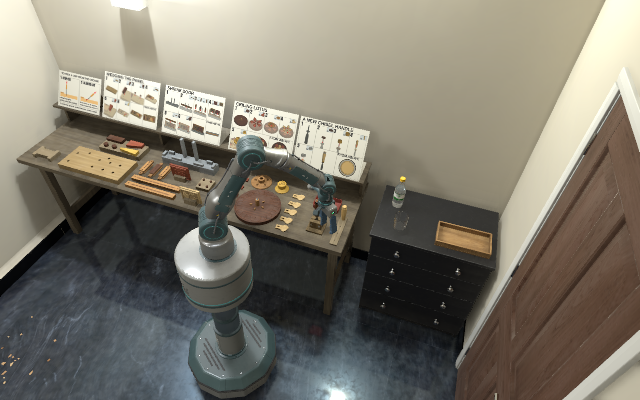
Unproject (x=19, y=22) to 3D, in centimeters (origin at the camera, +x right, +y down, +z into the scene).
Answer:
(-188.3, -111.2, 270.2)

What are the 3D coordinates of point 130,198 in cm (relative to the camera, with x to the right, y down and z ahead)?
(-164.3, -1.3, 373.8)

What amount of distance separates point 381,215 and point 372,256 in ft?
0.838

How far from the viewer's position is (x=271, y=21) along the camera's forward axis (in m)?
2.296

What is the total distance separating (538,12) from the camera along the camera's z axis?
186.4cm

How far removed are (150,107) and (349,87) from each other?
52.37 inches

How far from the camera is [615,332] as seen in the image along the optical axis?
1035 mm

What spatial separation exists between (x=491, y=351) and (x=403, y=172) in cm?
112.2

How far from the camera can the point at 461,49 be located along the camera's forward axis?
2.072 meters

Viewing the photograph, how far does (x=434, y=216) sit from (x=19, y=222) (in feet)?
9.414

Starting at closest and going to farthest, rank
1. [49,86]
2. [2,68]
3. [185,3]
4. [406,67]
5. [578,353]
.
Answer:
[578,353] < [406,67] < [185,3] < [2,68] < [49,86]

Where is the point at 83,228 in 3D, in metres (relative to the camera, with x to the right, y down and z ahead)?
(-1.906, 0.230, 3.476)

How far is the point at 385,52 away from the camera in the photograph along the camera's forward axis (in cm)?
220.4

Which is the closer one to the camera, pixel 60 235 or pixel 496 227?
pixel 496 227

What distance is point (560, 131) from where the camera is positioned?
190.0cm

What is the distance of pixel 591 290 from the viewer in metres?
1.224

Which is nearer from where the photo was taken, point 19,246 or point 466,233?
point 466,233

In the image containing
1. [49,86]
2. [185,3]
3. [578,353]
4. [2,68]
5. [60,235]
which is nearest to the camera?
[578,353]

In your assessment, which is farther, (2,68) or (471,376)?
(2,68)

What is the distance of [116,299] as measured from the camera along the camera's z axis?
9.920 ft

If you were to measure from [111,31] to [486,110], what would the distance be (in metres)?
2.288

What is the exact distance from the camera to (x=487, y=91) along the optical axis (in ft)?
7.105

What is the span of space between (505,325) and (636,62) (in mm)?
1189
